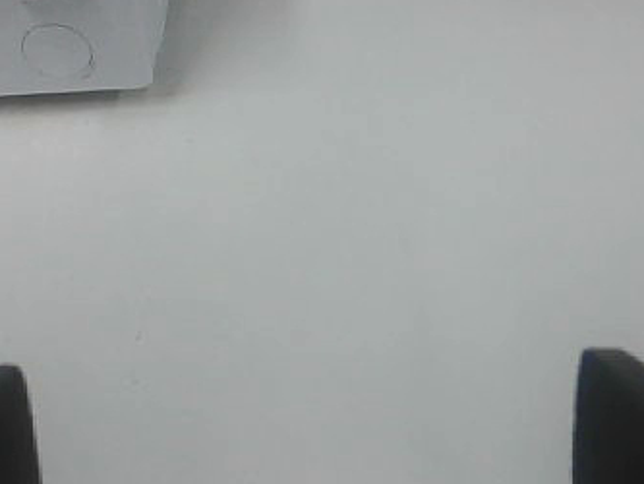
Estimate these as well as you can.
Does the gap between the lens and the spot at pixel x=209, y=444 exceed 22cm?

Yes.

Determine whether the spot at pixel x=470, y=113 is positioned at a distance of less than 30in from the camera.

Yes.

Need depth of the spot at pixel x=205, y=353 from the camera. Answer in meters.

0.422

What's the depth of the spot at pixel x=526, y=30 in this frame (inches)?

22.7

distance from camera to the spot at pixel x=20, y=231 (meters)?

0.467

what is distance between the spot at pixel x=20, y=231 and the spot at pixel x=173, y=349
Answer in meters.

0.106

